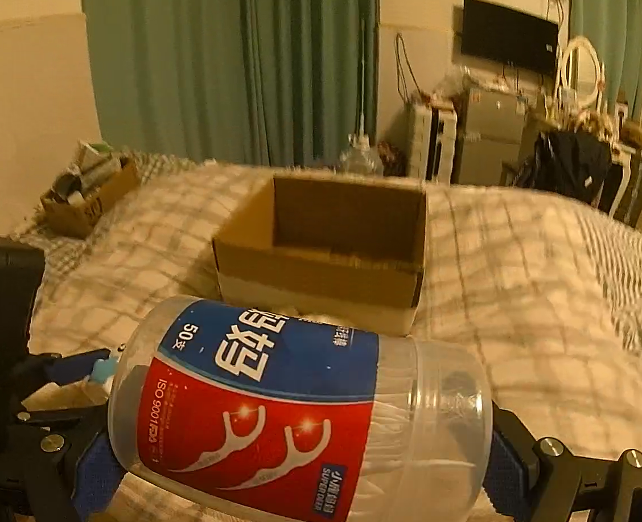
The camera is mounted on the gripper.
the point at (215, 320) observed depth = 0.09 meters
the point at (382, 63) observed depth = 2.11 meters
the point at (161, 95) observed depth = 1.27 meters
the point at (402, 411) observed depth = 0.07 meters
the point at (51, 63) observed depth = 0.61 meters
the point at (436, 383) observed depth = 0.08 meters
